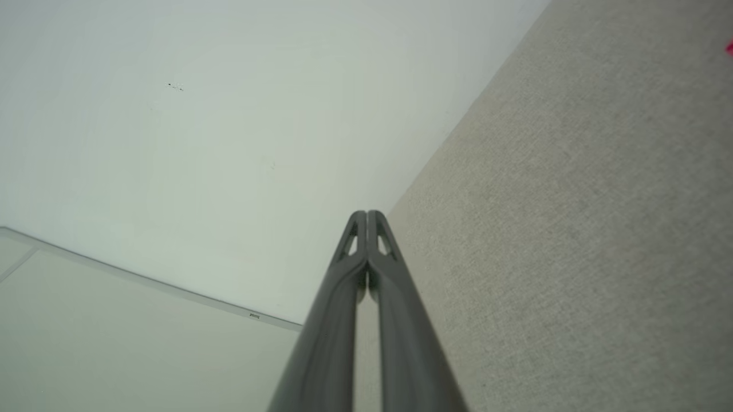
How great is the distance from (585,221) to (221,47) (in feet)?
2.149

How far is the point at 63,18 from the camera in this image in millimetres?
536

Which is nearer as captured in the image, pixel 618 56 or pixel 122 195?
pixel 618 56

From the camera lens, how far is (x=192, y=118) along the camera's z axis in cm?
64.6

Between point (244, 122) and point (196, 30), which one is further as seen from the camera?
point (244, 122)

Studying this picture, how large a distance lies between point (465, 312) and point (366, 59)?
0.481m

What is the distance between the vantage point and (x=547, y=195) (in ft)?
0.665

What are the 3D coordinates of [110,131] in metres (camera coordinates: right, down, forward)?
(-0.650, -0.179, 0.687)

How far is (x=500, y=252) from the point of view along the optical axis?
0.727 feet

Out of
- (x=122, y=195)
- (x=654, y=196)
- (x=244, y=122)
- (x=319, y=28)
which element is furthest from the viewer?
(x=122, y=195)

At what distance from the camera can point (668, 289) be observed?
124mm

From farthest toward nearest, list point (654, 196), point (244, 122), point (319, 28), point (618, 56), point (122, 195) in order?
point (122, 195) > point (244, 122) > point (319, 28) > point (618, 56) > point (654, 196)

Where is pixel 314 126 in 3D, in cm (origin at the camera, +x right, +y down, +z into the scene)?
(-11.4, -16.9, 62.3)

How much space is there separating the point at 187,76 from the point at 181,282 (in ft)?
2.525

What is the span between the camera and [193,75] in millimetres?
588

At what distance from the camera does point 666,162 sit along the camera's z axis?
0.141 meters

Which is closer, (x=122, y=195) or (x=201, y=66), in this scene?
(x=201, y=66)

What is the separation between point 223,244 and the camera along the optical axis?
887 mm

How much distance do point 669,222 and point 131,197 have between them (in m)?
1.049

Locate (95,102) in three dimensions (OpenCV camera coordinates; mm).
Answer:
(-651, -240, 644)

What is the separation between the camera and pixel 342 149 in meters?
0.647

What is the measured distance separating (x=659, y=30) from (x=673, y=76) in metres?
0.043

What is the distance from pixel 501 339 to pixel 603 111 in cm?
17.2
